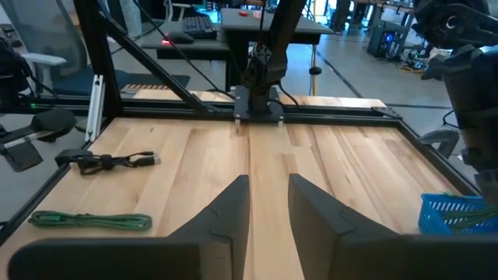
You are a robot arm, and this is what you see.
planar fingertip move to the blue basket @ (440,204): 28 cm to the right, 16 cm down
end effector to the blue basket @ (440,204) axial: 22 cm
